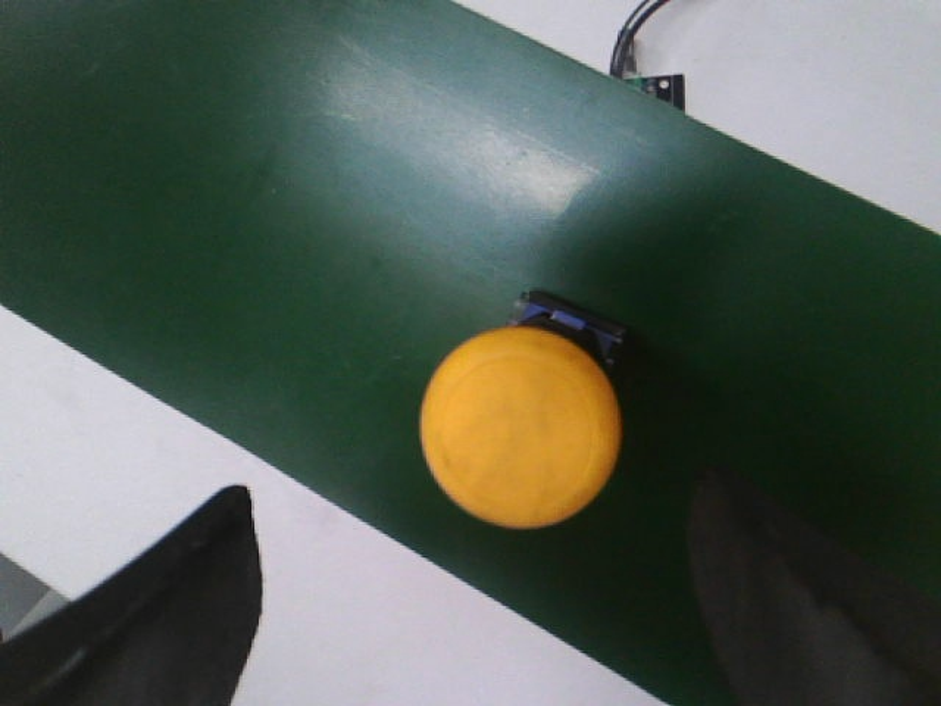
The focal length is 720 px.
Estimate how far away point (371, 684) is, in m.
0.309
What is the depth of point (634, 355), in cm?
20.2
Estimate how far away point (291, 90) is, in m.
0.215
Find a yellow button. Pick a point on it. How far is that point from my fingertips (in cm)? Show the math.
Where the fingertips would meet: at (485, 534), depth ≈ 11.7 cm
Yellow button: at (521, 415), depth ≈ 12.5 cm
Forward = object depth - fingertip depth = 12.5 - 11.7 = 0.8 cm
Right of the fingertips ≈ 0.6 cm
Down from the fingertips ≈ -1.8 cm
Total distance = sqrt(forward^2 + right^2 + down^2) = sqrt(0.8^2 + 0.6^2 + (-1.8)^2) = 2.1 cm
